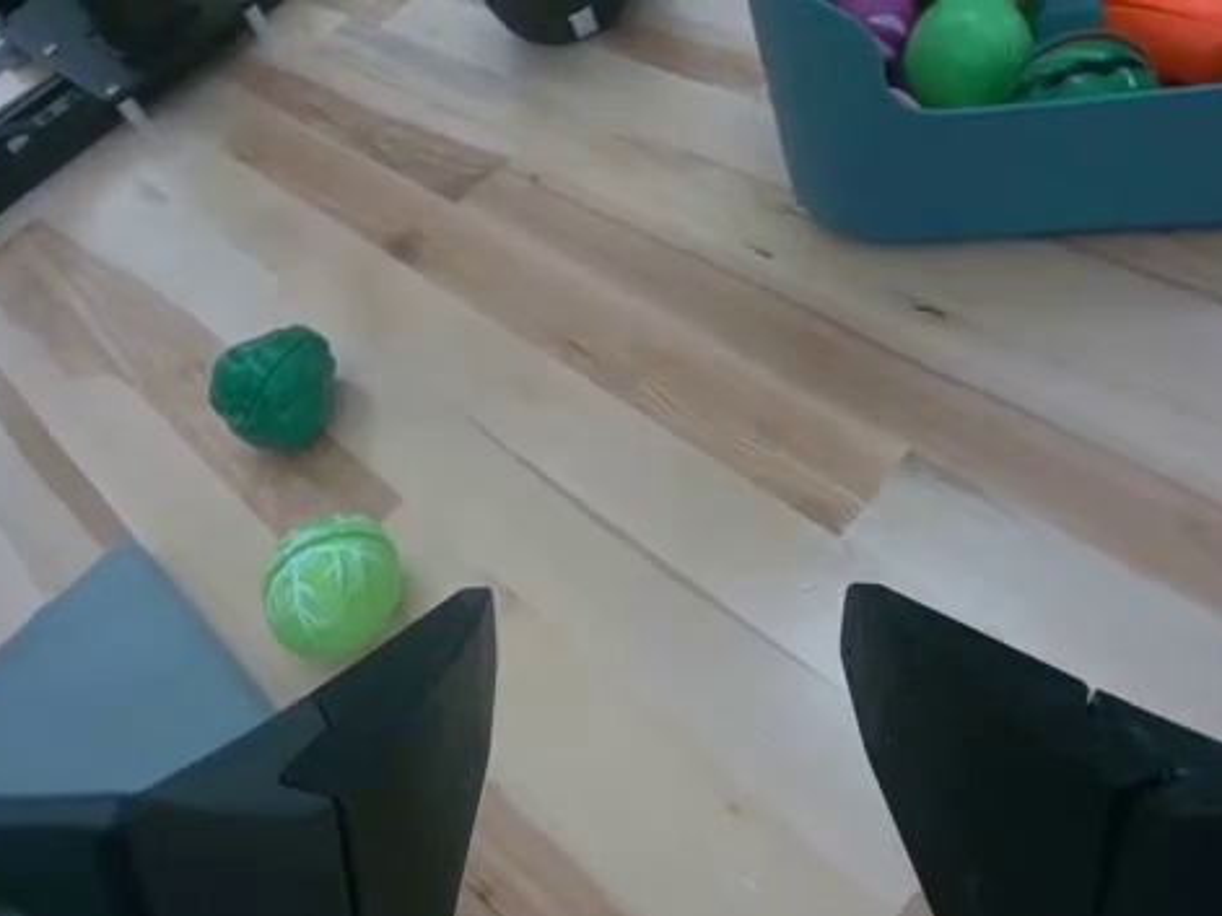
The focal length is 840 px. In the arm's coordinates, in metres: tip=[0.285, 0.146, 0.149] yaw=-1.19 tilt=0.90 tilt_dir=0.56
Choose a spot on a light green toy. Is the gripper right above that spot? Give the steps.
Light green toy: at (333, 572)
Spot straight below the gripper: (748, 811)
Error right in the picture ≈ -0.131 m
Error up in the picture ≈ 0.074 m
Picture right, in the arm's axes = (cos(yaw), sin(yaw)) = (cos(-1.19), sin(-1.19)) = (0.372, -0.928)
Picture up, in the arm's axes = (-sin(yaw), cos(yaw)) = (0.928, 0.372)
Move = error right × picture right + error up × picture up = -0.131 × (0.372, -0.928) + 0.074 × (0.928, 0.372) = (0.020, 0.149) m
Target = tip + move = (0.285, 0.146) + (0.020, 0.149) = (0.305, 0.295) m
Length of the move = √(0.020² + 0.149²) = 0.150 m
Lined up (within 0.02 m)? 0.150 ≥ 0.02, so no
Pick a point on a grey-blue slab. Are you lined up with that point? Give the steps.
Grey-blue slab: at (112, 691)
Spot straight below the gripper: (748, 811)
Error right in the picture ≈ -0.230 m
Error up in the picture ≈ 0.046 m
Picture right, in the arm's axes = (cos(yaw), sin(yaw)) = (cos(-1.19), sin(-1.19)) = (0.372, -0.928)
Picture up, in the arm's axes = (-sin(yaw), cos(yaw)) = (0.928, 0.372)
Move = error right × picture right + error up × picture up = -0.230 × (0.372, -0.928) + 0.046 × (0.928, 0.372) = (-0.043, 0.231) m
Target = tip + move = (0.285, 0.146) + (-0.043, 0.231) = (0.242, 0.377) m
Length of the move = √((-0.043)² + 0.231²) = 0.235 m
Lined up (within 0.02 m)? 0.235 ≥ 0.02, so no
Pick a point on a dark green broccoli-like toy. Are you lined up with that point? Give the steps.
Dark green broccoli-like toy: at (273, 372)
Spot straight below the gripper: (748, 811)
Error right in the picture ≈ -0.176 m
Error up in the picture ≈ 0.168 m
Picture right, in the arm's axes = (cos(yaw), sin(yaw)) = (cos(-1.19), sin(-1.19)) = (0.372, -0.928)
Picture up, in the arm's axes = (-sin(yaw), cos(yaw)) = (0.928, 0.372)
Move = error right × picture right + error up × picture up = -0.176 × (0.372, -0.928) + 0.168 × (0.928, 0.372) = (0.090, 0.226) m
Target = tip + move = (0.285, 0.146) + (0.090, 0.226) = (0.375, 0.372) m
Length of the move = √(0.090² + 0.226²) = 0.243 m
Lined up (within 0.02 m)? 0.243 ≥ 0.02, so no
